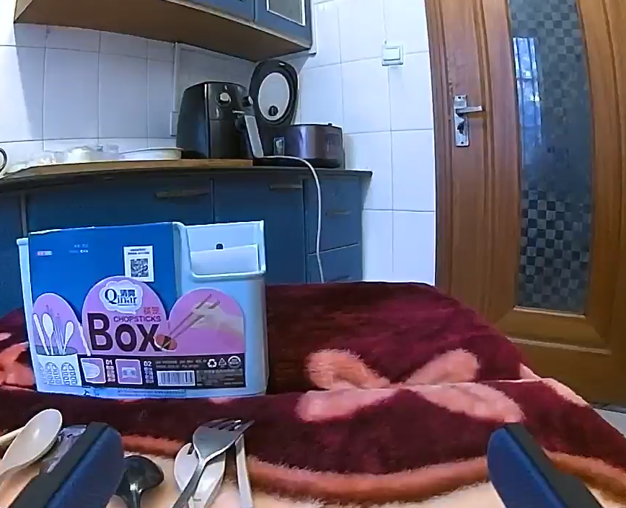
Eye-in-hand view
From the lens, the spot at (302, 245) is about 1.3 metres away.
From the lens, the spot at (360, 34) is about 1.6 metres away.
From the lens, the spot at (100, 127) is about 1.3 metres away.
